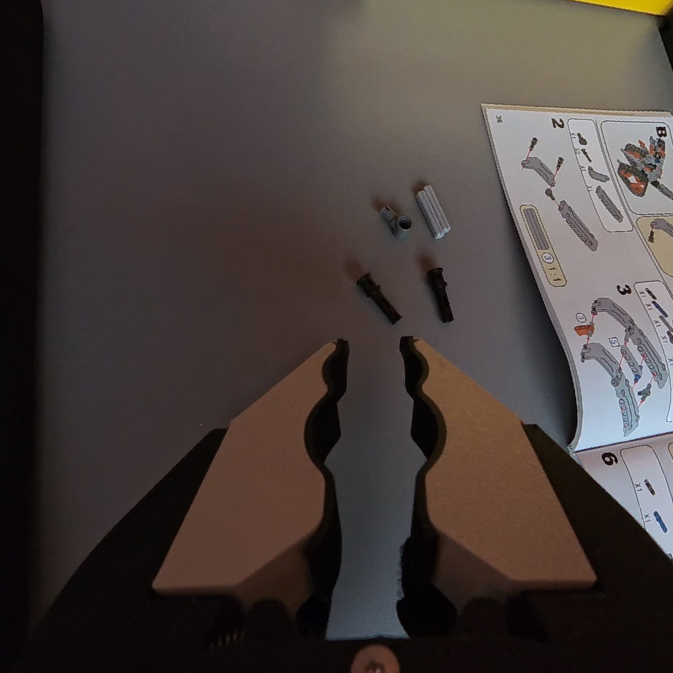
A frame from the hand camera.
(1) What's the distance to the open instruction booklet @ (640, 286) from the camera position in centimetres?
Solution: 19 cm
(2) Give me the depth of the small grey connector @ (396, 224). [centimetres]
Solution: 19 cm
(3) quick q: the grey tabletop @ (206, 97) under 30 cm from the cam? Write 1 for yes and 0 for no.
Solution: 1
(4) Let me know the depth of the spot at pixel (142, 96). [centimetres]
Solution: 20 cm
